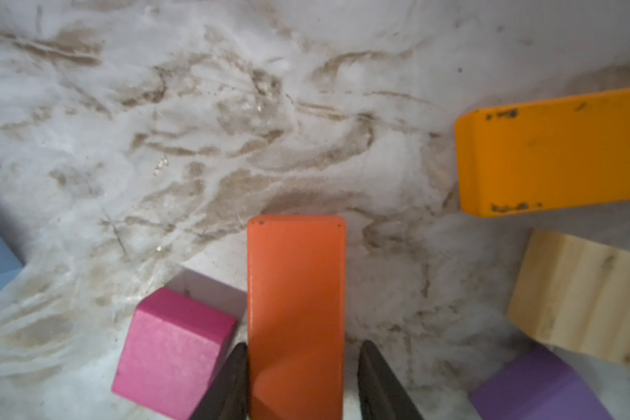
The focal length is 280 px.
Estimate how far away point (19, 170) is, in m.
0.10
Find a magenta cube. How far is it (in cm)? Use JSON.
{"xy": [174, 352], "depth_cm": 8.9}
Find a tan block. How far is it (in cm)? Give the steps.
Pixel: (589, 295)
Endpoints: (572, 351), (602, 244)
Size in pixels = sqrt((602 - 572)^2 + (351 - 244)^2) = 111 px
Physical size: about 3.0 cm
Distance from the camera = focal length * physical size / size in pixels = 280 * 3.0 / 111 = 7.6 cm
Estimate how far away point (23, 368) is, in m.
0.11
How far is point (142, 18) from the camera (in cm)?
9.8
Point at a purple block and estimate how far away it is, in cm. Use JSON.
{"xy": [545, 404], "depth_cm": 8.2}
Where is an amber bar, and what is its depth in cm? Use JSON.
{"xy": [577, 146], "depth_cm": 7.8}
